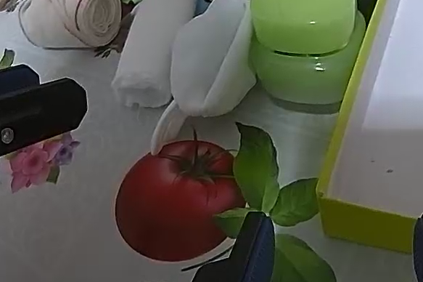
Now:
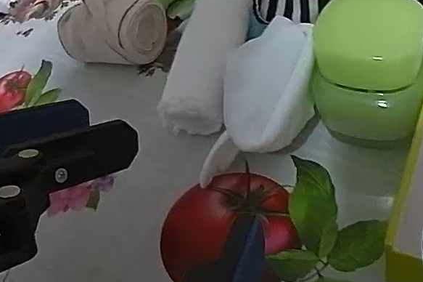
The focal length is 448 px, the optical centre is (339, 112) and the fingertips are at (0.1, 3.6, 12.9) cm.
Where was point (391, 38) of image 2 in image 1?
[323, 5]
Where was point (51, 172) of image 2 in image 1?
out of view
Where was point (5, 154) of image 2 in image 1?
out of view
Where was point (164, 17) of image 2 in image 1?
[118, 1]
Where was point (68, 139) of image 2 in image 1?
[15, 99]
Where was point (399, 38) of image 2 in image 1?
[330, 5]
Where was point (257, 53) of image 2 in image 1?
[201, 27]
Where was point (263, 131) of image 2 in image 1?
[206, 96]
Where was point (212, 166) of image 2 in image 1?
[162, 133]
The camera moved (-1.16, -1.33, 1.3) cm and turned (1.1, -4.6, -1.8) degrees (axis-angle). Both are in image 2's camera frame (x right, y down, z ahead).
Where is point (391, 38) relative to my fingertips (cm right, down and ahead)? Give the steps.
In image 1: (323, 5)
Lens distortion: small
Corrected for the turn = (323, 5) rotated by (-1.1, 4.6, 1.8) degrees = (362, 14)
Disparity in x = 362 - 391 = -29 px
Pixels from centre = 362 - 339 = 23 px
Depth = (focal length * move right - pixels from centre * move ahead) / disparity = (448 * (-1.16) - 23 * 1.3) / (-29) = (-519.68 - 29.9) / (-29) = -549.58 / (-29) = 19.0 cm
Right of the camera = (x - centre x) * depth / focal length = (391 - 339) * 19.0 / 448 = 2.2 cm
Down from the camera = (y - centre y) * depth / focal length = (38 - 112) * 19.0 / 448 = -3.1 cm
From the fingertips = (right, down, depth) - fingertips = (2.2, -3.1, 19.0) - (0.1, 3.6, 12.9) = (2.1, -6.7, 6.1) cm
Is that point where the fingertips would close? no
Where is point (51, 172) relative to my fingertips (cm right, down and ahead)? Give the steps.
In image 1: out of view, so can't triangulate
Depth ≈ 11.8 cm
Right of the camera ≈ -9.0 cm
Down from the camera ≈ 1.9 cm
From the fingertips = (right, down, depth) - fingertips = (-9.0, 1.9, 11.8) - (0.1, 3.6, 12.9) = (-9.1, -1.7, -1.1) cm
Is that point where the fingertips would close? no
